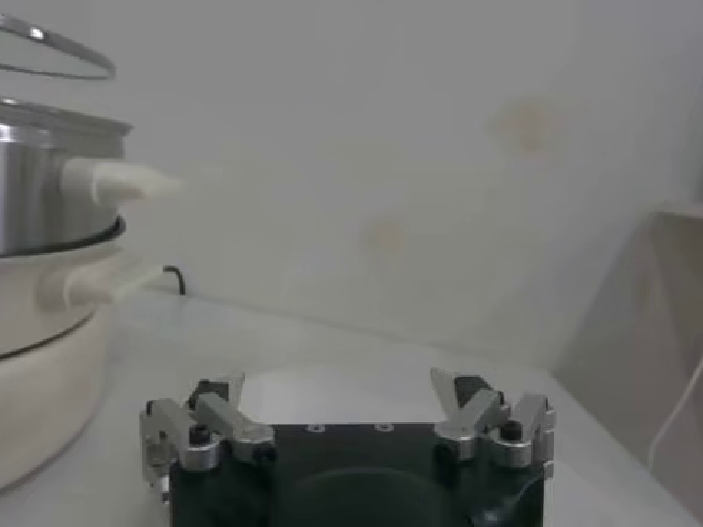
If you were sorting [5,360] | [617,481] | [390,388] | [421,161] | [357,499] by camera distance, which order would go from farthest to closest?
[421,161]
[390,388]
[617,481]
[5,360]
[357,499]

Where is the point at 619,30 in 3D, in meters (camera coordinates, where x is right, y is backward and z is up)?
(0.331, -0.610, 0.288)

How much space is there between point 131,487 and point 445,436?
0.772ft

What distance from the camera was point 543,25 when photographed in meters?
0.604

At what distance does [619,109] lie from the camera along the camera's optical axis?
2.066ft

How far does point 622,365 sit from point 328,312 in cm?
43.1

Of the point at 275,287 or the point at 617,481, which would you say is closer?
the point at 617,481

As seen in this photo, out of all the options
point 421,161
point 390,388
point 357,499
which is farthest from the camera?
point 421,161

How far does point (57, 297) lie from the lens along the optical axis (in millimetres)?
250

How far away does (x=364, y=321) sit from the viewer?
0.677 metres

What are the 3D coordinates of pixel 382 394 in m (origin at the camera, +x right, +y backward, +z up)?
(0.032, -0.490, -0.136)

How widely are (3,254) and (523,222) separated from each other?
59.6 cm

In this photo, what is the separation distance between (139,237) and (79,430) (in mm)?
377

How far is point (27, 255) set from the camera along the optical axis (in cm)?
22.6

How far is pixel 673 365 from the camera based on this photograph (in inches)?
27.74

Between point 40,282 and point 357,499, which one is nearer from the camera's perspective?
point 357,499

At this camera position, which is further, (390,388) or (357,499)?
(390,388)

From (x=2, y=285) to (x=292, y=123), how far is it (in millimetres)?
454

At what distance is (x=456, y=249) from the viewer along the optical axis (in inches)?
25.95

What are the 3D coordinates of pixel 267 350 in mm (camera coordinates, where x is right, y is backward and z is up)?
(-98, -537, -100)

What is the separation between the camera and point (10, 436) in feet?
0.791

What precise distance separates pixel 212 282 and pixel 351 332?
207mm

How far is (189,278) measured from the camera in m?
0.652
